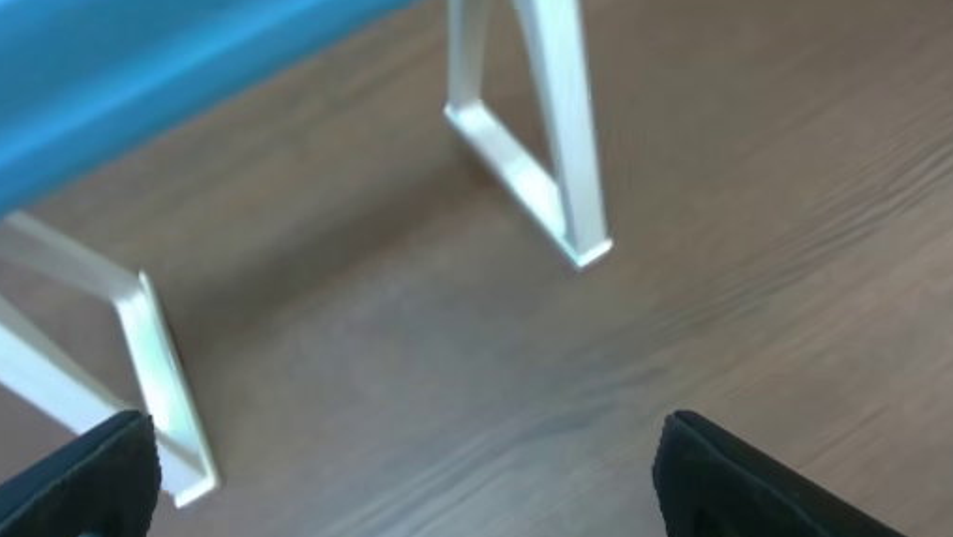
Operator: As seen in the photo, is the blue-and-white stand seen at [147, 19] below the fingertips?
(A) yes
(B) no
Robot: (B)
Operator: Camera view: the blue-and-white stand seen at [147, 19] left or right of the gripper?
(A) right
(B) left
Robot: (B)
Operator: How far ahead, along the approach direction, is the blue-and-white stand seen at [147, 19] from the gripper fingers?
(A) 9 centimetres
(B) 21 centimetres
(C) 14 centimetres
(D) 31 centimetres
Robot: (C)
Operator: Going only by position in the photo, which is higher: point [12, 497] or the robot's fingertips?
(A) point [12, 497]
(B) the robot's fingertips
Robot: (B)
